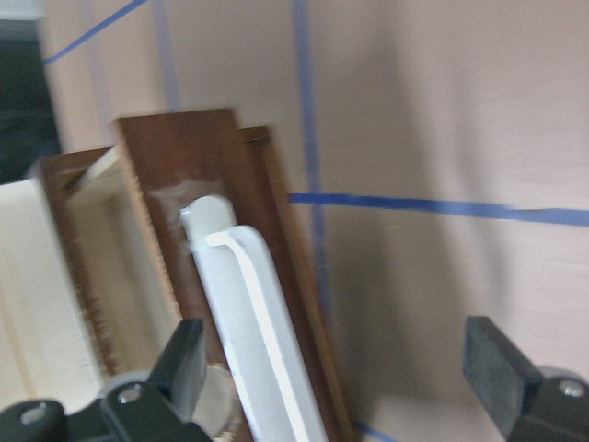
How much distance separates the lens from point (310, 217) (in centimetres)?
41.9

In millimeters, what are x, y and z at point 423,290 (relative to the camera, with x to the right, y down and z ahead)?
(99, 58, 349)

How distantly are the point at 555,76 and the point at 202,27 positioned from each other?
1.165 ft

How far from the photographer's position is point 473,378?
136mm

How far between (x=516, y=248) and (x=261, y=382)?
0.609 ft

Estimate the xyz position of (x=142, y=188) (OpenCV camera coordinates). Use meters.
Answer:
(-0.081, -0.016, 0.217)

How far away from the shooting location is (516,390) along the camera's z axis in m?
0.109

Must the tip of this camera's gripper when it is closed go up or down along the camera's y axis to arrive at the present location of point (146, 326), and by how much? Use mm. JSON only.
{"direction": "down", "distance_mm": 41}

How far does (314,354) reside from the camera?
30.1 cm

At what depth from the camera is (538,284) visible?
280mm

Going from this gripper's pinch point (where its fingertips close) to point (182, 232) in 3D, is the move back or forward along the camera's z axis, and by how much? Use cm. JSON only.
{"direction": "forward", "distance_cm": 6.7}

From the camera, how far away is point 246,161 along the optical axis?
265 mm

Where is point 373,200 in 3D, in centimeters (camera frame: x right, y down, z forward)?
(6.0, -1.6, 36.2)

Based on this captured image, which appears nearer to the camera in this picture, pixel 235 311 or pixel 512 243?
pixel 235 311

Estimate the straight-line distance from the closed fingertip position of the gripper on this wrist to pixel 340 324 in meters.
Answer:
0.282

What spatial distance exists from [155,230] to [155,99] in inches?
16.47

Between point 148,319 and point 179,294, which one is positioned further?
point 148,319

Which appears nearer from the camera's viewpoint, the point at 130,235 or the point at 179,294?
the point at 179,294

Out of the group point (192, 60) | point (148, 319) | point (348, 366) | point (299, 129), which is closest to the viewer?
point (148, 319)

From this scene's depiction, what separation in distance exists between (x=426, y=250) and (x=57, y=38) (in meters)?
0.751

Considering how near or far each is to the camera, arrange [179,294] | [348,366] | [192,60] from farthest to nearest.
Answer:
[192,60], [348,366], [179,294]

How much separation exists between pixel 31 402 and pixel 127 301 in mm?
231

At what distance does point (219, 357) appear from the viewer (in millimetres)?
227

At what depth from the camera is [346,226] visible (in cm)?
39.1

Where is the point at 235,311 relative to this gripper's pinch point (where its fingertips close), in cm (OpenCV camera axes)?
(-4.6, 0.9, 6.3)

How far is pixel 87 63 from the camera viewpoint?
687 millimetres

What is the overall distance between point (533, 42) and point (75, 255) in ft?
1.046
